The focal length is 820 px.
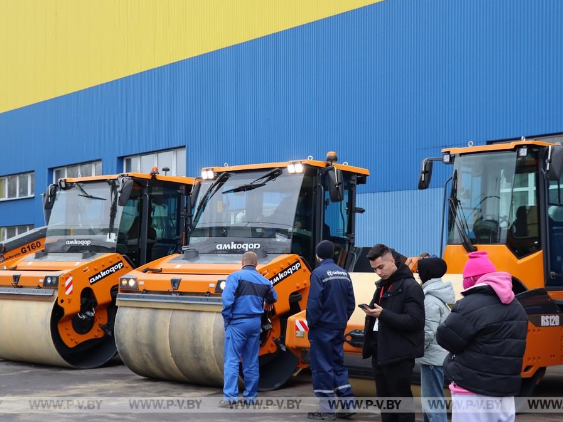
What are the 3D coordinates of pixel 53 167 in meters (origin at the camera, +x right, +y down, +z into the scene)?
(-7.46, -1.43, 26.64)

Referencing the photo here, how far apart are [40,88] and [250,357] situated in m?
20.6

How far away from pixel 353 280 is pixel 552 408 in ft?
8.49

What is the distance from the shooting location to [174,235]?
13.2 m

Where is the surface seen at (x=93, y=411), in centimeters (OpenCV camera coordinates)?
(-196, 210, 851)

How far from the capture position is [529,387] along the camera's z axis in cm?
850

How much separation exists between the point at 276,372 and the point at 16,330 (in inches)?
162

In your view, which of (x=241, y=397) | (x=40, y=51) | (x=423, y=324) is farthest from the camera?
(x=40, y=51)

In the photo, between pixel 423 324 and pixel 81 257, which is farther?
pixel 81 257

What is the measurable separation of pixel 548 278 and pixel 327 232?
2847 mm

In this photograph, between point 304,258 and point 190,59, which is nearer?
point 304,258

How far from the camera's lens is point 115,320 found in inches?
444

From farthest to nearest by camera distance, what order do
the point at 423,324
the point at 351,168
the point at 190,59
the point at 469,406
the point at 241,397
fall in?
the point at 190,59 → the point at 351,168 → the point at 241,397 → the point at 423,324 → the point at 469,406

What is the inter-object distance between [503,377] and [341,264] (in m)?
6.14

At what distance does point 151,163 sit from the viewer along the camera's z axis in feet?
75.6

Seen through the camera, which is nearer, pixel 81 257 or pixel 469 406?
pixel 469 406

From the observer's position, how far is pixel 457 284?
8451mm

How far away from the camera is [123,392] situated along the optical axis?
977 centimetres

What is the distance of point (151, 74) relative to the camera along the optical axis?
23063mm

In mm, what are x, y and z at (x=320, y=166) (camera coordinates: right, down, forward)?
(507, -581, 10701)

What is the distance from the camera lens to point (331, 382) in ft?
26.2

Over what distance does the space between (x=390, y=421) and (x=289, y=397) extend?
10.7 feet

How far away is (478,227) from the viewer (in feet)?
31.0
